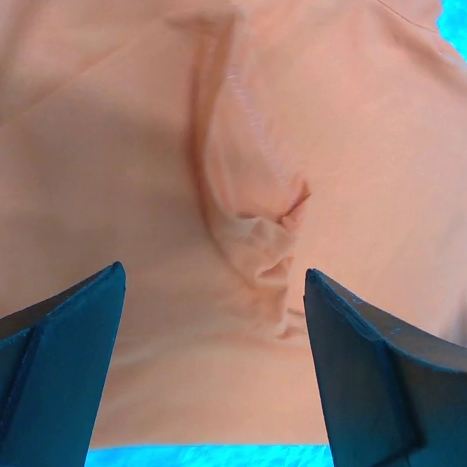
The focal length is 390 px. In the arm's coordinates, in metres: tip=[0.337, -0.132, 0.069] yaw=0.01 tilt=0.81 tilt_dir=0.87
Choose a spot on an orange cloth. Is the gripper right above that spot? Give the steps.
Orange cloth: pixel (226, 141)
Going straight down, the gripper lands at: (150, 235)
Offset right in the image: about 0.042 m
Offset up in the image: about 0.045 m
Image right, in the arm's axes = (cos(yaw), sin(yaw)) = (cos(0.01), sin(0.01)) = (1.000, 0.010)
Image up, in the arm's axes = (-sin(yaw), cos(yaw)) = (-0.010, 1.000)
Move = offset right * image right + offset up * image up = 0.042 * (1.000, 0.010) + 0.045 * (-0.010, 1.000) = (0.042, 0.045) m
Target = tip + move = (0.337, -0.132) + (0.042, 0.045) = (0.379, -0.087) m
Length of the move = sqrt(0.042^2 + 0.045^2) = 0.062 m
Lined up (within 0.02 m)? 0.062 >= 0.02, so no
